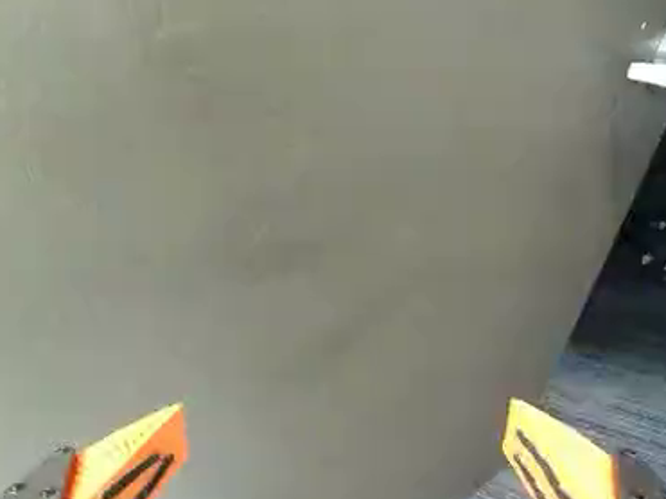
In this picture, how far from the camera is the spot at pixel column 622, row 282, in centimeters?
172.3 cm

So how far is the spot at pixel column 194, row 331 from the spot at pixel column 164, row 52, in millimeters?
199 mm

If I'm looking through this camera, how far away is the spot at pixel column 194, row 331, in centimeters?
34.9 cm

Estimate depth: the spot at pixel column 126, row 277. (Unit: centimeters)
29.9 cm

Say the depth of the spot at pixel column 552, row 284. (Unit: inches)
26.7 in

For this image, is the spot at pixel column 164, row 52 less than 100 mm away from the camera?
No

